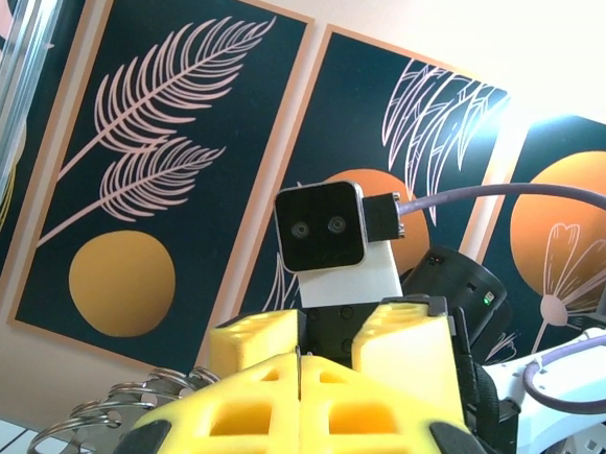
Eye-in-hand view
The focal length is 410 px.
### Estimate the distance that separates the spot at [585, 13] and the spot at [280, 92]. I need it in centimetres. Number only.
50.8

### Depth to the spot at [94, 238], please. I need it in centimetres. Number only.
66.8

### Tell me the distance from the camera to the spot at [585, 13]. I need it in centimetres. Number only.
67.4

### Is the spot at [280, 92] at less than 33 cm from the camera?
No

